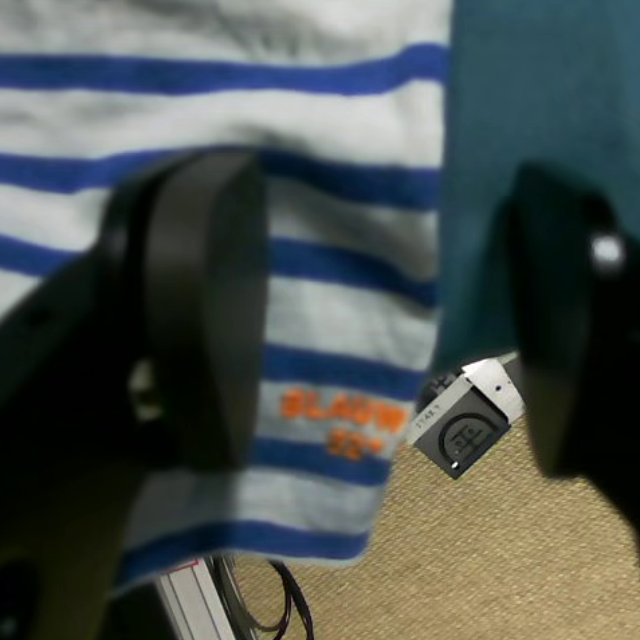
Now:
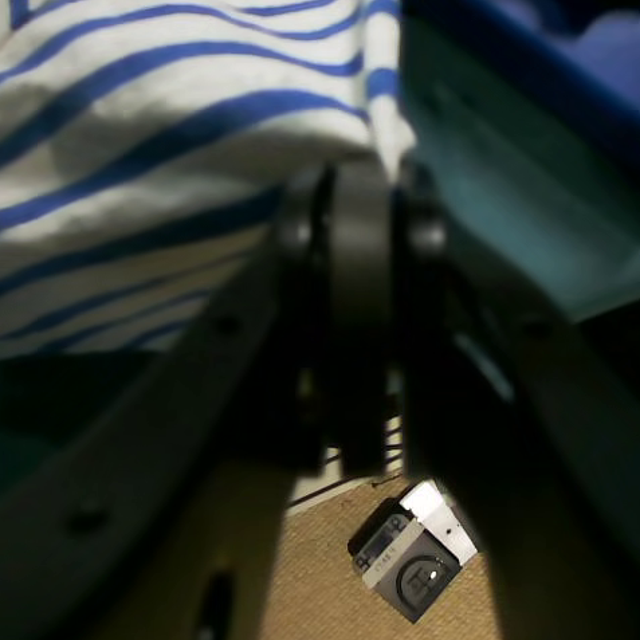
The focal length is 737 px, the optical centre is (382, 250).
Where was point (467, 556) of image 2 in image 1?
[516, 414]
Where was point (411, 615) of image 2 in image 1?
[452, 470]
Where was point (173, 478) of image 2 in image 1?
on the gripper
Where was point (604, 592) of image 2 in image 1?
on the gripper
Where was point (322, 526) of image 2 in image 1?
hidden
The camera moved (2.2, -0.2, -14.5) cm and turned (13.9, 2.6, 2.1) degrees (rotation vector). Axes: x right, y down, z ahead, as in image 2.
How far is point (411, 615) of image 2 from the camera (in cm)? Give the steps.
Same point in image 1: (452, 470)
Lens distortion: small
Corrected for the turn = (452, 470) rotated by (-13.9, -2.6, -2.1) degrees = (437, 681)
Shift in y = 681 - 615 = 66 px
Pixels from centre = 681 - 250 = 431 px
Depth = (focal length × move down - pixels from centre × move ahead) / shift = (737 × (-0.2) - 431 × (-14.5)) / 66 = (-147.4 - (-6249.5)) / 66 = 6102.1 / 66 = 92.5 cm
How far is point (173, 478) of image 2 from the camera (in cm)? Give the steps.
Same point in image 1: it moves with the camera, so can't triangulate
Depth ≈ 6.2 cm
